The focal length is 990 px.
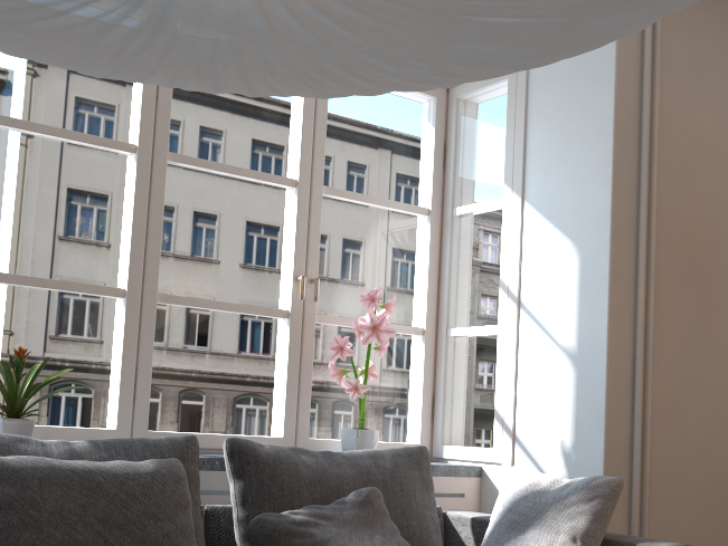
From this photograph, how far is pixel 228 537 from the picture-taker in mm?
3023

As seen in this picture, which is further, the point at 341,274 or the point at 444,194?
the point at 341,274

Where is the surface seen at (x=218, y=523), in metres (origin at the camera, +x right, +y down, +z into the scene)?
(-0.45, 0.78, 3.02)

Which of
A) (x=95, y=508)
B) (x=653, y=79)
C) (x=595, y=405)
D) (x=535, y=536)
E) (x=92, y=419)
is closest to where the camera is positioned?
(x=95, y=508)

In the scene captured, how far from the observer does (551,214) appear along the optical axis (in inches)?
153

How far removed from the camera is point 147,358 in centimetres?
353

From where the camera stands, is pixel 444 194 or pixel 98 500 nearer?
pixel 98 500

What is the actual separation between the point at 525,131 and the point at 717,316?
106 cm

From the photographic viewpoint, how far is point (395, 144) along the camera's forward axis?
55.1m

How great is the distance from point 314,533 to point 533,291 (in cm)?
148

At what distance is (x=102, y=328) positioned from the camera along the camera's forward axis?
52.1m

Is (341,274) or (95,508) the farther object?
(341,274)

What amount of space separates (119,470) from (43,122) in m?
53.5

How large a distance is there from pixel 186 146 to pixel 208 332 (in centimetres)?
1018

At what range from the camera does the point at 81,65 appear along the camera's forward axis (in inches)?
60.6

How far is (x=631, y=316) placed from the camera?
365 centimetres

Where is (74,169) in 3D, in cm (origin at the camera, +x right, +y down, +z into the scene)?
(-1554, -556, 5296)

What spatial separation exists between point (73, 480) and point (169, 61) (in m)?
1.49

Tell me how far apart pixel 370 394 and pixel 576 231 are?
49.3m

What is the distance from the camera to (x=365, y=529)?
2.97 m

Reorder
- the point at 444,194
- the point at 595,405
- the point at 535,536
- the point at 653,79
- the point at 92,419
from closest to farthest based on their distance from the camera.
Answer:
the point at 535,536 < the point at 595,405 < the point at 653,79 < the point at 444,194 < the point at 92,419

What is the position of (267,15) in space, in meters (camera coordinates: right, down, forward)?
(-0.13, -0.33, 1.30)

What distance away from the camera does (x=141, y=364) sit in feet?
11.5
